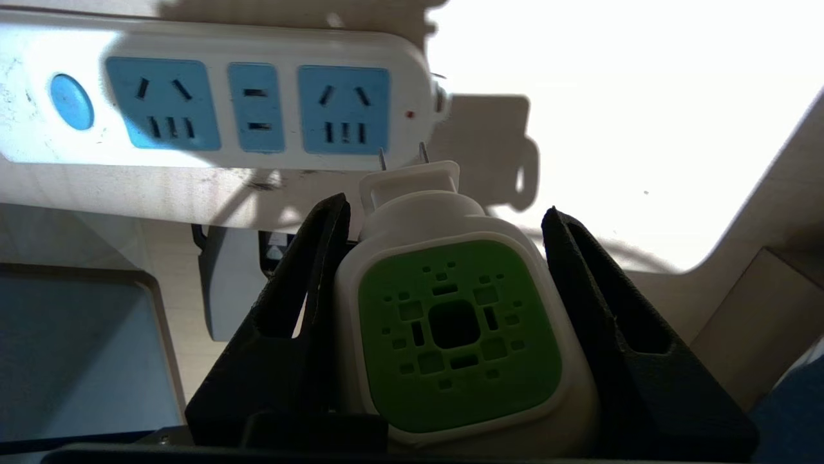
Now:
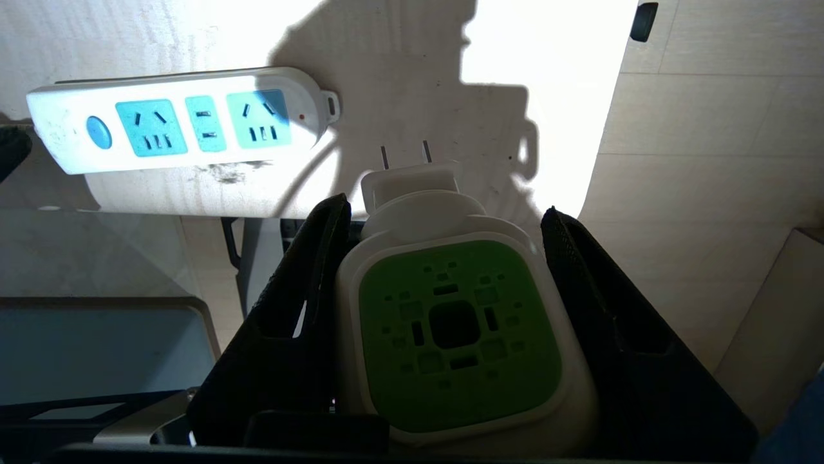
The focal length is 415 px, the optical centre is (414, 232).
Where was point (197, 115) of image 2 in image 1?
[245, 93]
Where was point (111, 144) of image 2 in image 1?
[91, 123]
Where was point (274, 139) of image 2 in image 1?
[361, 143]
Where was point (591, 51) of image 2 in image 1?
[794, 67]
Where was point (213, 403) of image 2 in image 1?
on the gripper
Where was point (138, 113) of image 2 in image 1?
[144, 79]
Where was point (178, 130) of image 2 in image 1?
[210, 113]
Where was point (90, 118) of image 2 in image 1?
[58, 78]
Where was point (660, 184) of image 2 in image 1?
hidden
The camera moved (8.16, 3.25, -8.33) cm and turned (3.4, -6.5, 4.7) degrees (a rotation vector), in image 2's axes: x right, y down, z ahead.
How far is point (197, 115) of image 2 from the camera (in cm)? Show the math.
In image 1: (245, 93)
Lens distortion: small
Without the rotation = (245, 93) rotated by (-3.4, 6.5, -4.7) degrees = (291, 136)
Disparity in x = 291 − 197 = 94 px
Pixels from centre = 291 − 414 = -123 px
Depth = (focal length × move right − pixels from centre × move ahead) / disparity = (415 × 8.16 − (-123) × (-8.33)) / 94 = (3386.4 − 1024.59) / 94 = 2361.81 / 94 = 25.1 cm
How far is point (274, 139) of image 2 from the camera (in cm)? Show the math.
In image 1: (361, 143)
Lens distortion: small
Without the rotation = (361, 143) rotated by (-3.4, 6.5, -4.7) degrees = (403, 172)
Disparity in x = 403 − 274 = 129 px
Pixels from centre = 403 − 414 = -11 px
Depth = (focal length × move right − pixels from centre × move ahead) / disparity = (415 × 8.16 − (-11) × (-8.33)) / 129 = (3386.4 − 91.63) / 129 = 3294.77 / 129 = 25.5 cm
